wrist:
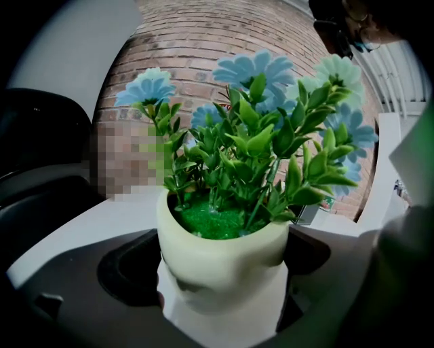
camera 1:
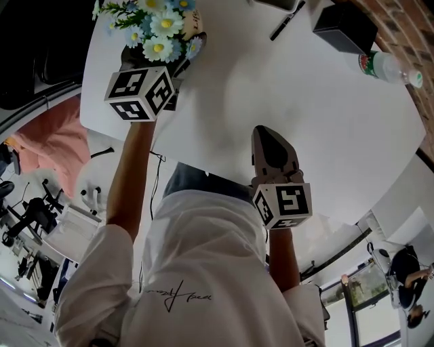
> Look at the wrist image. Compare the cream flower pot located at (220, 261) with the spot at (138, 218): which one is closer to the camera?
cream flower pot located at (220, 261)
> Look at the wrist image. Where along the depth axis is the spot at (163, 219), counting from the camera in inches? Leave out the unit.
2.1
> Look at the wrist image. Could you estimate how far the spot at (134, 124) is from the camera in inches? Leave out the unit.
11.7
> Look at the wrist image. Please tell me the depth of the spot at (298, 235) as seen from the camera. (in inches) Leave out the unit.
1.9
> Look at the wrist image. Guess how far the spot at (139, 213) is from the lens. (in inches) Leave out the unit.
6.8
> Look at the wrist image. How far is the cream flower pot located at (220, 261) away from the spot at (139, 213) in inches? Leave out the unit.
8.6
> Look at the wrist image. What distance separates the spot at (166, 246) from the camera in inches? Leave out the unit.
1.8
